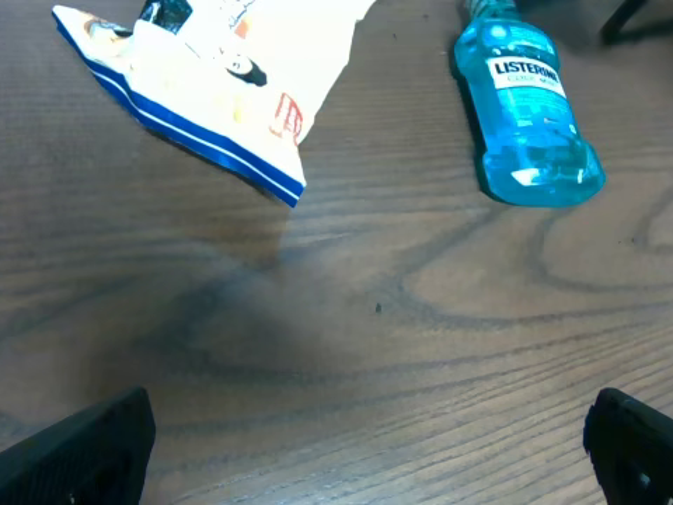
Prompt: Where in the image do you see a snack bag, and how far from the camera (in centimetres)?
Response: (219, 84), 21 cm

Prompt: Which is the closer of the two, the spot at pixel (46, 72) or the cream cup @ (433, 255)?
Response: not found

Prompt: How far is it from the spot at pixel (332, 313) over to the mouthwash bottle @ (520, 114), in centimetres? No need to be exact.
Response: 16

